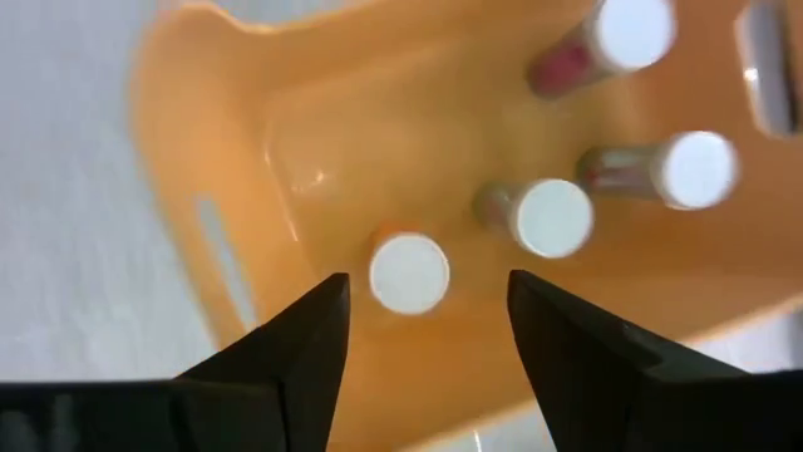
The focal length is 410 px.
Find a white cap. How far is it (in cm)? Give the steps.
Pixel: (408, 271)
Edge pixels: (409, 234), (409, 314)
Apparent size = 314 - 234 = 80 px
Real size ≈ 2.6 cm
Depth = focal length * real size / apparent size = 410 * 2.6 / 80 = 13.3 cm
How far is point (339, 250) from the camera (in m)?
0.188
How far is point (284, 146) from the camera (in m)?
0.180
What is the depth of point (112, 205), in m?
0.179
